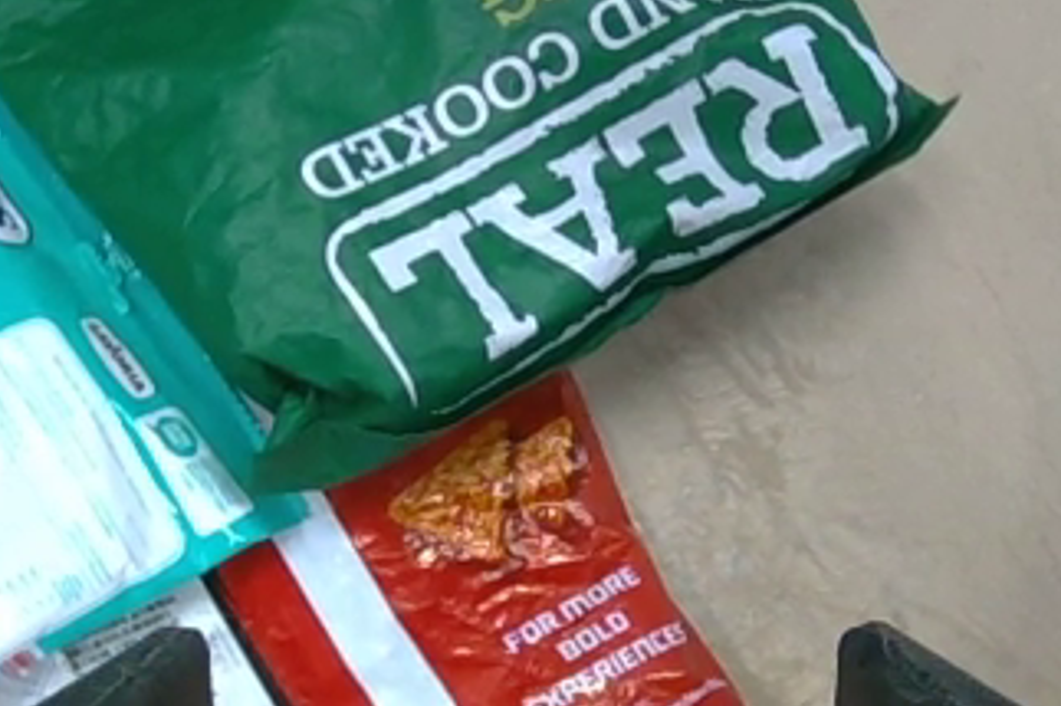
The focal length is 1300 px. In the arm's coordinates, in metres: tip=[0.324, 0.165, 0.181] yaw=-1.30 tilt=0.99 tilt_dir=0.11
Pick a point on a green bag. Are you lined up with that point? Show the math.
Green bag: pixel (431, 34)
Spot straight below the gripper: (373, 634)
Gap right in the picture: about 0.011 m
Gap up in the picture: about 0.132 m
Picture right, in the arm's axes = (cos(yaw), sin(yaw)) = (cos(-1.30), sin(-1.30)) = (0.267, -0.964)
Picture up, in the arm's axes = (-sin(yaw), cos(yaw)) = (0.964, 0.267)
Move = gap right * picture right + gap up * picture up = 0.011 * (0.267, -0.964) + 0.132 * (0.964, 0.267) = (0.130, 0.025) m
Target = tip + move = (0.324, 0.165) + (0.130, 0.025) = (0.454, 0.190) m
Distance to move = sqrt(0.130^2 + 0.025^2) = 0.132 m
Lined up (within 0.02 m)? 0.132 >= 0.02, so no
